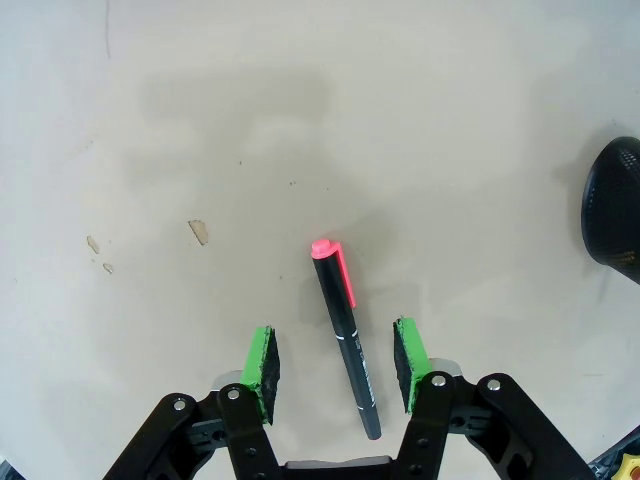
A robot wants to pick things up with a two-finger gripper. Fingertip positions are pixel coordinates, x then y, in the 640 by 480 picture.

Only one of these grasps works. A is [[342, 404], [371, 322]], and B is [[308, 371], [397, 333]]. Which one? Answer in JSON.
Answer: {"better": "B", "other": "slips"}

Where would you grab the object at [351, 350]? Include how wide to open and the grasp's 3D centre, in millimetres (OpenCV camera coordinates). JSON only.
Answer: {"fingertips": [[323, 365], [384, 349]], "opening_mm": 33, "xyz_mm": [18, 59, 182]}

